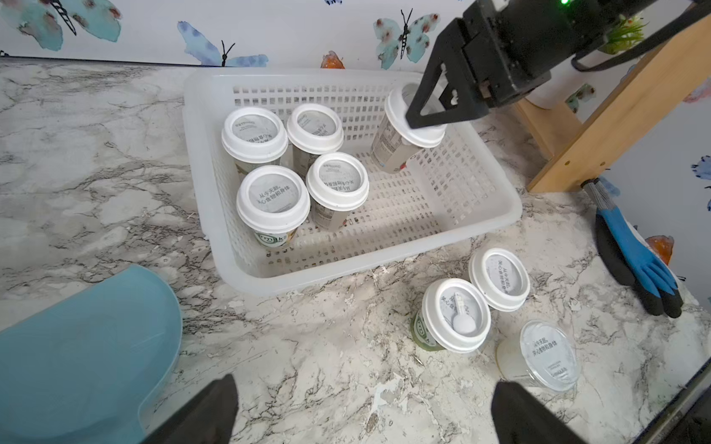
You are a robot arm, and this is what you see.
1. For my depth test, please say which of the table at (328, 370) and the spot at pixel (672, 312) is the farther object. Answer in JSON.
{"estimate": "spot at pixel (672, 312)"}
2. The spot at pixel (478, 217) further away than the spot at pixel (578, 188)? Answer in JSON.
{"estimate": false}
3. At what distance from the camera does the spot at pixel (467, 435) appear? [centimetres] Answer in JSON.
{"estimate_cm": 28.9}
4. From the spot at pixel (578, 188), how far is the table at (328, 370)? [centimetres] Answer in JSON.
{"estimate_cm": 59.7}
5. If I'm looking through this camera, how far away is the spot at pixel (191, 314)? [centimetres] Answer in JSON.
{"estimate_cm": 28.8}
